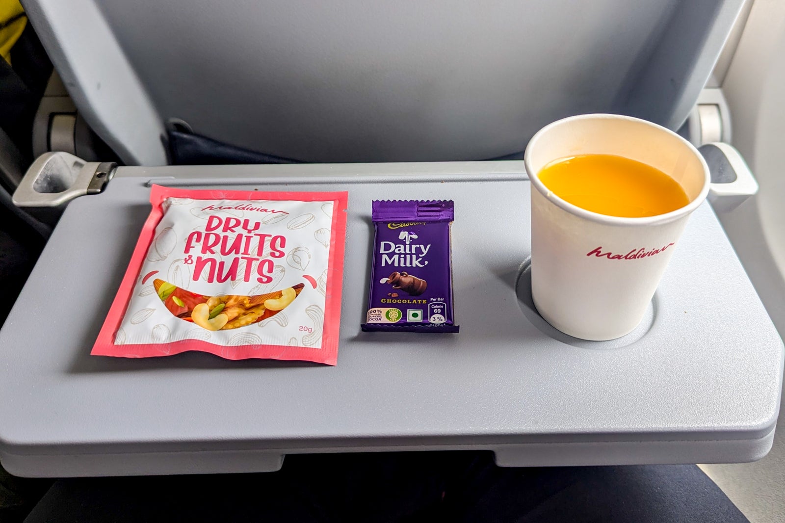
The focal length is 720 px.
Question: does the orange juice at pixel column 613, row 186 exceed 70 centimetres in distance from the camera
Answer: No

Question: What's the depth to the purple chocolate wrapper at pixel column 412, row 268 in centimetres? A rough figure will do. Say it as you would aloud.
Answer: Thirty-eight centimetres

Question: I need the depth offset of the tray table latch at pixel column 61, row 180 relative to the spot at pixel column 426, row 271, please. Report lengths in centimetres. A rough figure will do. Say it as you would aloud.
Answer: Six centimetres

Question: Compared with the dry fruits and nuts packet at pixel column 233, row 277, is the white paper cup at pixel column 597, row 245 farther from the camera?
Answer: No

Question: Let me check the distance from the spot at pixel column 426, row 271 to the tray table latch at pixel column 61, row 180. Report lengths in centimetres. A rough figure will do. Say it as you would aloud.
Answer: Twenty-three centimetres

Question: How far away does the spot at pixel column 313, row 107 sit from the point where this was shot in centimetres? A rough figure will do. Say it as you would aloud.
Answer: Forty-seven centimetres

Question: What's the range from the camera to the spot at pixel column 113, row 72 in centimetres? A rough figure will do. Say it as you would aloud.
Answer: Forty-four centimetres

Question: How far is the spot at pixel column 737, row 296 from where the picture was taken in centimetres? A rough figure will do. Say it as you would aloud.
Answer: Thirty-six centimetres

